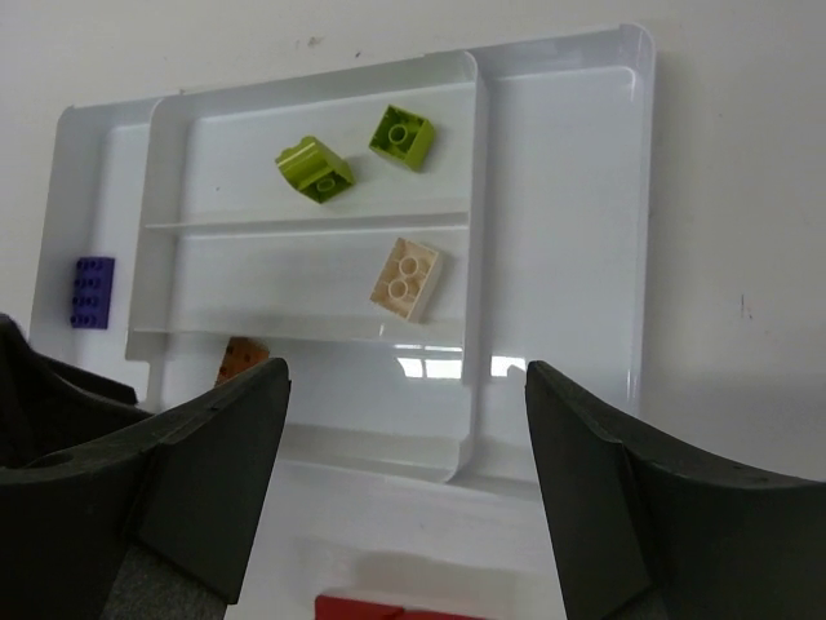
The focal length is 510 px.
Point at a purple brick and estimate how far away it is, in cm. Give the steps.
Location: (93, 270)
Edges: (88, 329), (95, 257)
Size in pixels = sqrt((95 - 88)^2 + (329 - 257)^2) = 72 px
True size: about 6.2 cm
Depth = focal length * true size / size in pixels = 510 * 6.2 / 72 = 43.9 cm
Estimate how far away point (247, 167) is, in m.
0.402
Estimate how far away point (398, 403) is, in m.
0.337
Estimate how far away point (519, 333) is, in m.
0.316
